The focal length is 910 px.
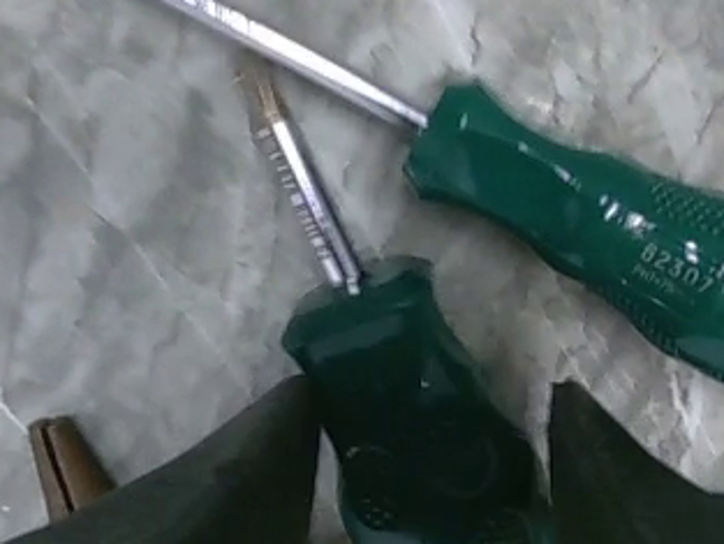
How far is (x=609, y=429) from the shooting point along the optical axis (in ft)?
0.37

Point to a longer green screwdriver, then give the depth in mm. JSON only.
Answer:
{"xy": [665, 248], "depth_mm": 128}

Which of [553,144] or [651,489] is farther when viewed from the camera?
[553,144]

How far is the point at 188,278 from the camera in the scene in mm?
159

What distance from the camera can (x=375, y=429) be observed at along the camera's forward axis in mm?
138

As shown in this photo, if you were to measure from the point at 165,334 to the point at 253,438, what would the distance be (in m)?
0.06

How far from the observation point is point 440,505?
13.7 cm

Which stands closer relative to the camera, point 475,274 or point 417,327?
point 417,327

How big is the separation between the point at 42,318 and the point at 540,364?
0.287ft

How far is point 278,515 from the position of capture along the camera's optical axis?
11.6 centimetres

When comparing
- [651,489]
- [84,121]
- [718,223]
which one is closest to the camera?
[651,489]

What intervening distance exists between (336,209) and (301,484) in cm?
4.6

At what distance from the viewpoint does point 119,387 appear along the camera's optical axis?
168mm

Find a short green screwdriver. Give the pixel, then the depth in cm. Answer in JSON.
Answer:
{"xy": [417, 471], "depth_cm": 13.7}

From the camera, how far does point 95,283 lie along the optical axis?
16.1cm

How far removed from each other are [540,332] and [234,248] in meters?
0.06

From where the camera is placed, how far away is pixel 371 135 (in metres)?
0.15

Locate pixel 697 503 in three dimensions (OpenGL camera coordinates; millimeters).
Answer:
(34, -23, -88)

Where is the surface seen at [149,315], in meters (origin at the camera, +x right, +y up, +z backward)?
(-0.036, -0.008, -0.162)
